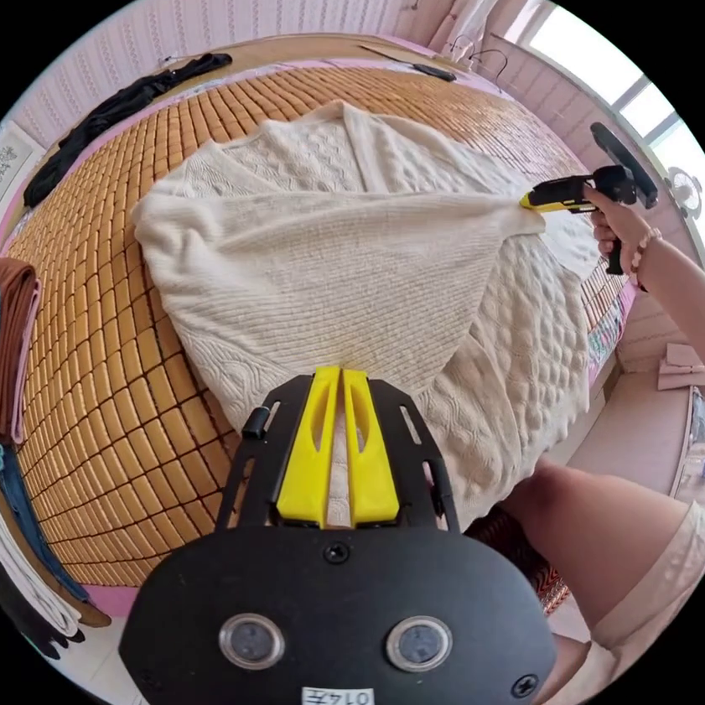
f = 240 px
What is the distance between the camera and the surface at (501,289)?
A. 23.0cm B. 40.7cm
A. 23.0cm
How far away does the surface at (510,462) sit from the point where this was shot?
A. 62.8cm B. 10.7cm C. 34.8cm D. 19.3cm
D. 19.3cm
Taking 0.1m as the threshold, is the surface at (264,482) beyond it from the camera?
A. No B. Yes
A. No
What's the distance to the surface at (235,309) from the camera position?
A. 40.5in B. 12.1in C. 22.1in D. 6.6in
D. 6.6in
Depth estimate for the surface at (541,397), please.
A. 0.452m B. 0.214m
B. 0.214m
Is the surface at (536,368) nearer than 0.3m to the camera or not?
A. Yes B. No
A. Yes
